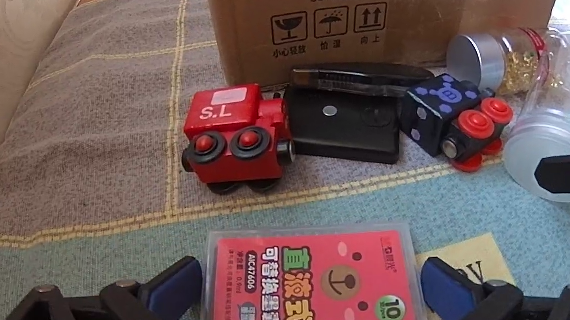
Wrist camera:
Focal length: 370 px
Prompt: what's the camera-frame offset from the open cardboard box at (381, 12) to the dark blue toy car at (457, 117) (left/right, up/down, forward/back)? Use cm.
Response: right 3.4 cm; down 6.5 cm; back 2.1 cm

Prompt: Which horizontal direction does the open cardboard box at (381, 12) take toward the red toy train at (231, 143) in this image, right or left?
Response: left

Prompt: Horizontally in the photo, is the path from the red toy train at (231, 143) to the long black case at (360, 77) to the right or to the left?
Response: right

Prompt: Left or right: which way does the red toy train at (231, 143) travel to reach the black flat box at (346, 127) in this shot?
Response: right

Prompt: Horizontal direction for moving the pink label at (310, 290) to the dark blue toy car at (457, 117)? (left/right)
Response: right

